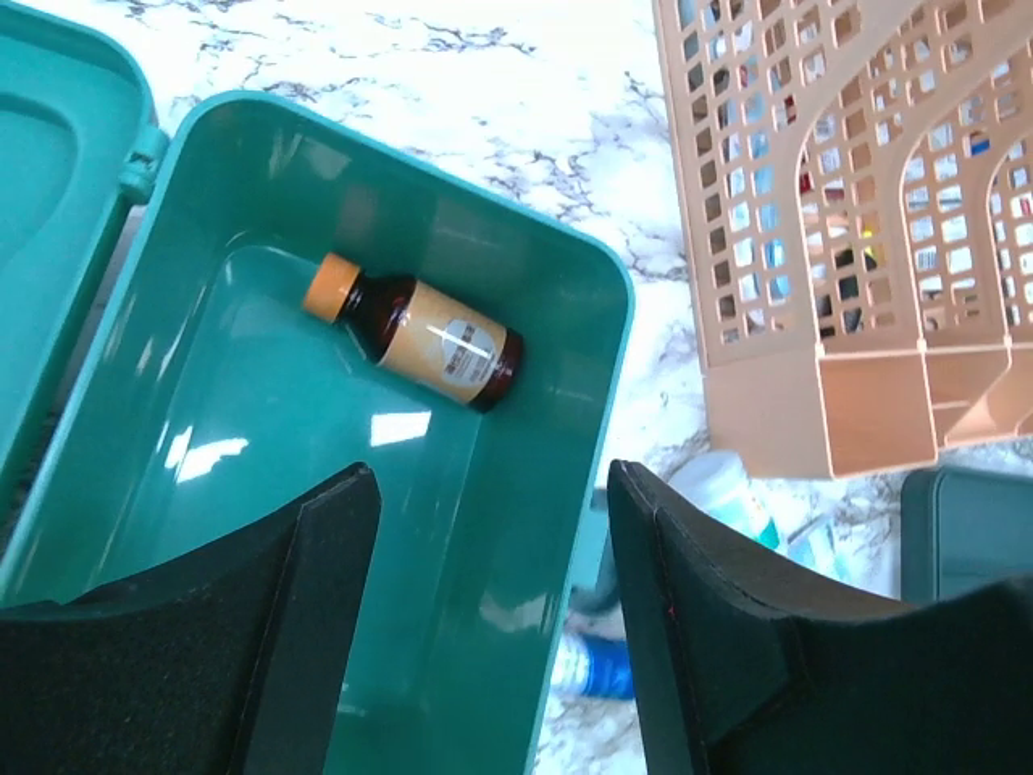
Roughly how long would you say the brown bottle at pixel <417, 331> is in inches?
Answer:
3.8 in
Quick check: width of the brown bottle at pixel <417, 331> in inches?
Answer:
1.6 in
